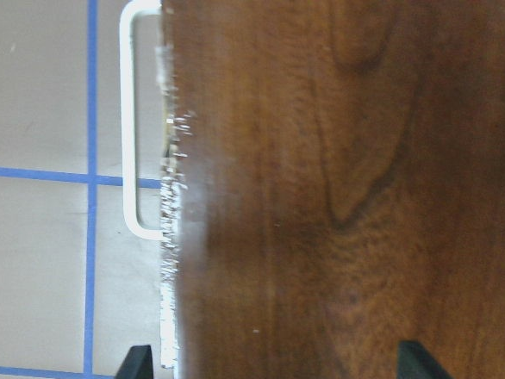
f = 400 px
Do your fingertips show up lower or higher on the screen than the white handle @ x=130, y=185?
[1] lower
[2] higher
[1] lower
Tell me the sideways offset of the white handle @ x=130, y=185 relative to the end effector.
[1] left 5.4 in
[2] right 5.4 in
[1] left 5.4 in
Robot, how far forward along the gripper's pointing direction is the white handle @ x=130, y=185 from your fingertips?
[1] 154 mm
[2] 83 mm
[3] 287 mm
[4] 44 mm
[3] 287 mm
